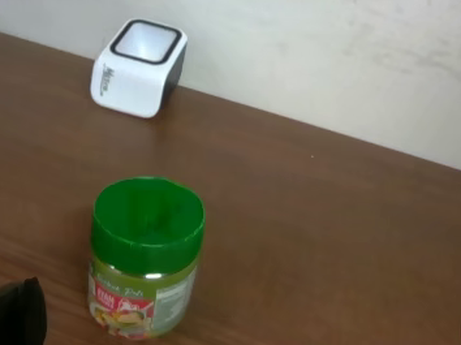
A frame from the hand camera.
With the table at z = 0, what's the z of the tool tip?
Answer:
17.0 centimetres
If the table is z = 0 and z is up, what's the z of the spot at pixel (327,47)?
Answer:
11.6 centimetres
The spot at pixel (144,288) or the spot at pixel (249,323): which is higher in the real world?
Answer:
the spot at pixel (144,288)
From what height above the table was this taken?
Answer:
24.5 centimetres
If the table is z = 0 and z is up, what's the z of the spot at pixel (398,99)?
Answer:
7.4 centimetres
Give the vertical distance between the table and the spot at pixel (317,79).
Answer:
6.8 centimetres
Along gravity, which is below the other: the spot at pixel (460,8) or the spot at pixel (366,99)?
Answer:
the spot at pixel (366,99)
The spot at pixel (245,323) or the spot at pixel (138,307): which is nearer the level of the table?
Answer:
the spot at pixel (245,323)
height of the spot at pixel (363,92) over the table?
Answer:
6.9 centimetres
